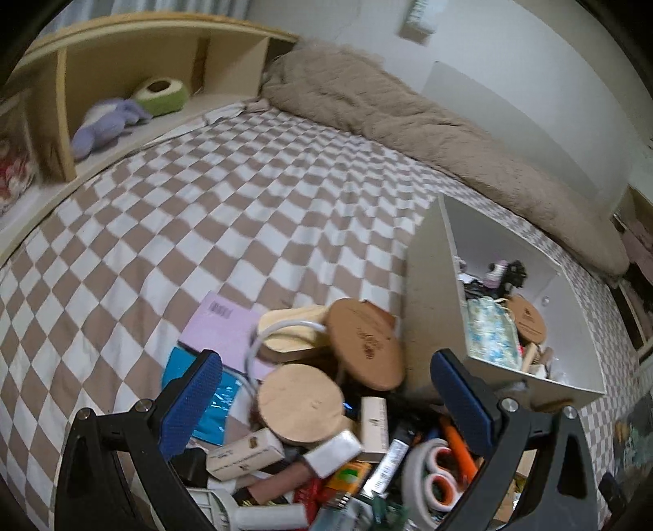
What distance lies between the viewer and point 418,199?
506 mm

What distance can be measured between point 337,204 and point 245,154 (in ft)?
0.705

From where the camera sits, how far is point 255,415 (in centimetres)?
17.9

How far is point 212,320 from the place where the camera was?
0.212 meters

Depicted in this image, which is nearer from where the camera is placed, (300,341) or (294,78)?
(300,341)

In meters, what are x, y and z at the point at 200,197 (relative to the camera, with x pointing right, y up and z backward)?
(-0.180, 0.119, -0.320)

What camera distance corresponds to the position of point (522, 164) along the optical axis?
26.24 inches

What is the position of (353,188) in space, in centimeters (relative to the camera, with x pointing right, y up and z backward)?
(5.8, 17.8, -46.2)

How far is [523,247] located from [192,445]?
499mm

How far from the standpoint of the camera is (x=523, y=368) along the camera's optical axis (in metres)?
0.222

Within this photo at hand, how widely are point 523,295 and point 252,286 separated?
473mm

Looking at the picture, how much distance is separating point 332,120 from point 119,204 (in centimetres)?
65.7

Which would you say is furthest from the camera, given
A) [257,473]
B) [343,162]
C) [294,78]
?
[294,78]

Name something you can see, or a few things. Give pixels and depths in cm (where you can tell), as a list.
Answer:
- pale round wooden disc (299, 404): 16.9 cm
- brown-and-white checked cover (244, 212): 33.2 cm
- white looped cable (263, 336)
- darker round cork coaster (365, 345): 20.8 cm
- lilac paper sheet (220, 326): 21.0 cm
- white open-topped box (428, 294): 23.9 cm

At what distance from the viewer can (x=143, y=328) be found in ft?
0.597

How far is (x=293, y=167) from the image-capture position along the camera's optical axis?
1.475ft

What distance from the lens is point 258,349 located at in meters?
0.205

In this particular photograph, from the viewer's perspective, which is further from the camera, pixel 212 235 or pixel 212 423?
pixel 212 235
